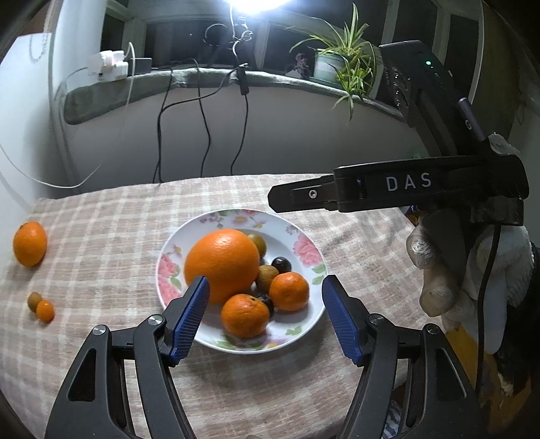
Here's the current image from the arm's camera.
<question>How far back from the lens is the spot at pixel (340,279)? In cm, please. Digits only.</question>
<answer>24.5</answer>
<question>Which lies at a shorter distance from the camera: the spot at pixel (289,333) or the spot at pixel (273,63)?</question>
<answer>spot at pixel (289,333)</answer>
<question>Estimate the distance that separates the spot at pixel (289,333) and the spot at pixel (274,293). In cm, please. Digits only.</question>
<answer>3.9</answer>
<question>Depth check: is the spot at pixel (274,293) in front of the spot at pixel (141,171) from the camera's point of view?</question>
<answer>yes</answer>
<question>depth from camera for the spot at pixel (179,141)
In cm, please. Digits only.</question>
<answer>42.8</answer>
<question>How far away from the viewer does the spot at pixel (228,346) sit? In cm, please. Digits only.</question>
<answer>14.3</answer>
